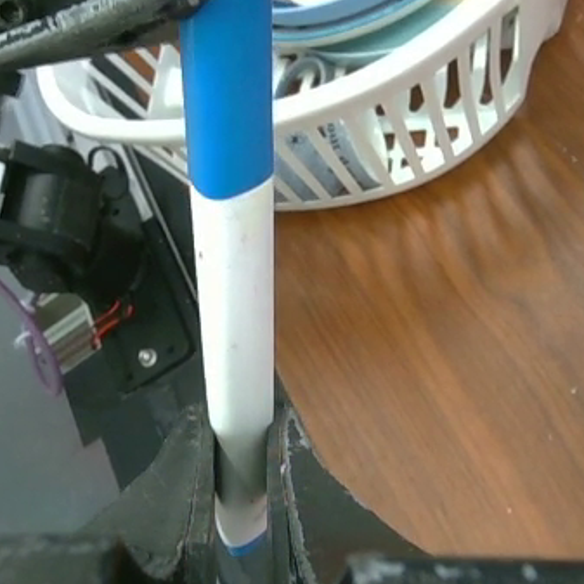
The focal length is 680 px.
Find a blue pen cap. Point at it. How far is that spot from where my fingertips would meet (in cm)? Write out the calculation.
Where the fingertips would meet: pixel (243, 417), depth ~ 14.9 cm
Blue pen cap: pixel (226, 38), depth ~ 8.9 cm
Forward = object depth - fingertip depth = 8.9 - 14.9 = -6.0 cm
Right of the fingertips ~ -0.2 cm
Down from the fingertips ~ -5.7 cm
Total distance = sqrt(forward**2 + right**2 + down**2) = sqrt((-6.0)**2 + (-0.2)**2 + (-5.7)**2) = 8.3 cm
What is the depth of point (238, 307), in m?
0.115
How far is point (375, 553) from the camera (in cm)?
7.3
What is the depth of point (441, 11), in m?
0.429
